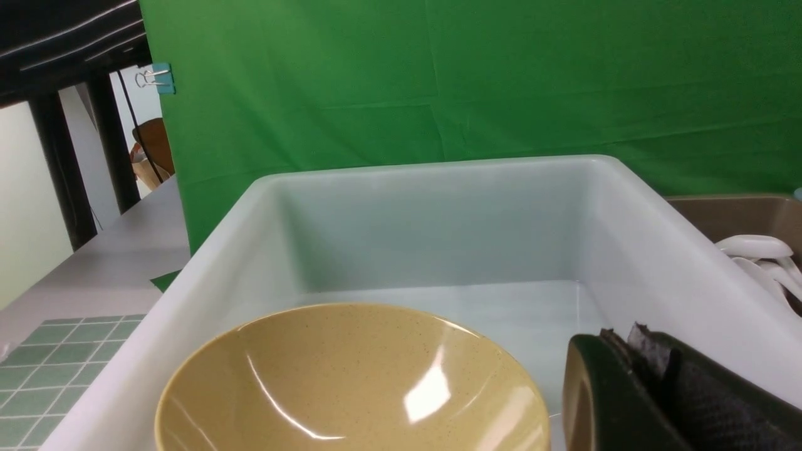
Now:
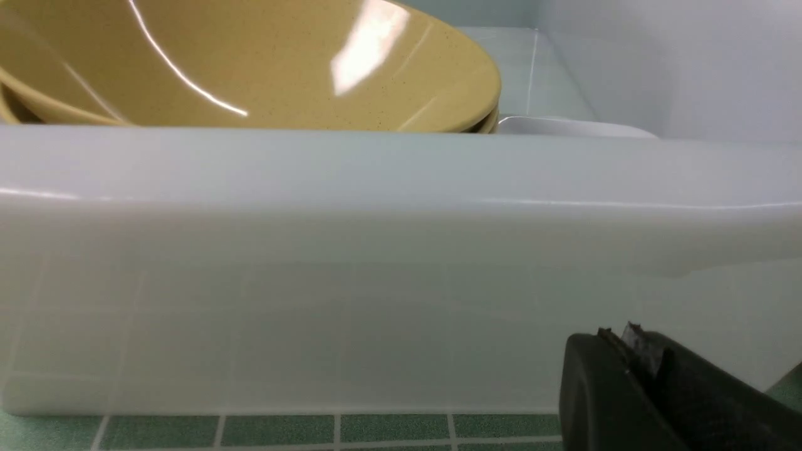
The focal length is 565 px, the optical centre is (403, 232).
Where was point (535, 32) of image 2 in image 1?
[575, 285]
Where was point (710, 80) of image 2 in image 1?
hidden
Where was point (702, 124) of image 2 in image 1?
hidden
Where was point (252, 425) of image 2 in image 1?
out of view
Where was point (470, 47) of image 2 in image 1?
[518, 375]
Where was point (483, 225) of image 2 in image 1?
out of view
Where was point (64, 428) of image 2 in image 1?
out of view
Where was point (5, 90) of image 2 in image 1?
out of view
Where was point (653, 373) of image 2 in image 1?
on the gripper
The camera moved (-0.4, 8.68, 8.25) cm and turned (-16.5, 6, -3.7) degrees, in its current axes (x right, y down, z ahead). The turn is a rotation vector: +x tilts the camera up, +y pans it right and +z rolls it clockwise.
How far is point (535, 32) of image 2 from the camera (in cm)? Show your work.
Same point in image 1: (575, 285)
Lens distortion: small
Corrected for the turn = (575, 285) rotated by (16.5, -6, 3.7) degrees = (515, 131)
Shift in y = 131 − 32 = 99 px
Pixels from centre = 131 − 232 = -101 px
Depth = (focal length × move down − pixels from centre × move ahead) / shift = (565 × 8.68 − (-101) × 8.25) / 99 = (4904.2 − (-833.25)) / 99 = 5737.45 / 99 = 58.0 cm
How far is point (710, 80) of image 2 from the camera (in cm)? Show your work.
Same point in image 1: hidden, so can't triangulate
Depth by eye ≈ 31.3 cm
